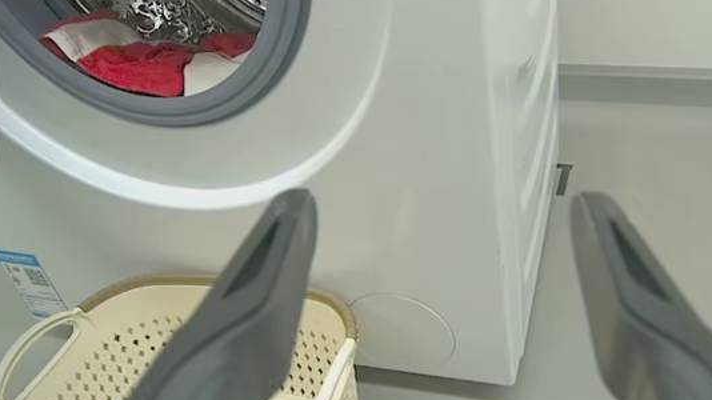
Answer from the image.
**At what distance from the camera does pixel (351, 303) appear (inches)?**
24.4 inches.

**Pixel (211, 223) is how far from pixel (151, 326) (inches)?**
4.7 inches.

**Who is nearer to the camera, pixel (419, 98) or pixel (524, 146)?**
Pixel (419, 98).

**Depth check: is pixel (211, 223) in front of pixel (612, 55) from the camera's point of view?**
Yep.

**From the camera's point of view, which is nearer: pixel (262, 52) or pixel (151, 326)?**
Pixel (262, 52).

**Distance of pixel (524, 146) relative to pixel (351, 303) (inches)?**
8.6 inches.

